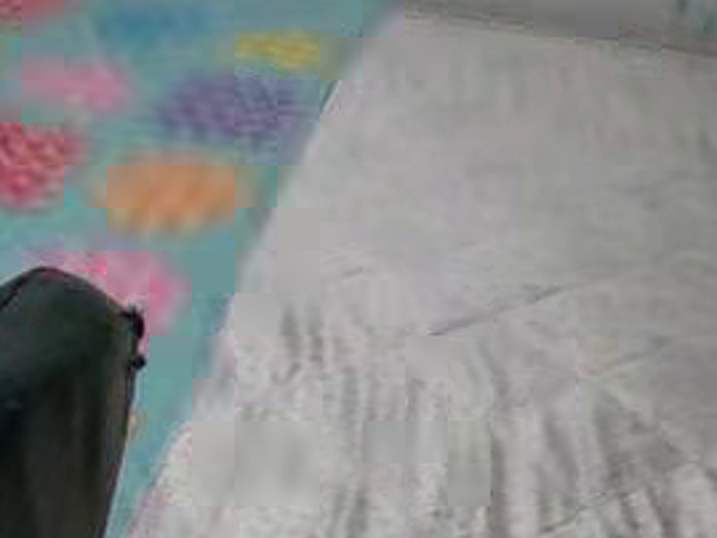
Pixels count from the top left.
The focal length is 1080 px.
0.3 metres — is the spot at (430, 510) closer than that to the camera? no
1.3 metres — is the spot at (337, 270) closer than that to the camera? yes
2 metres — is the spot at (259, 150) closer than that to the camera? yes
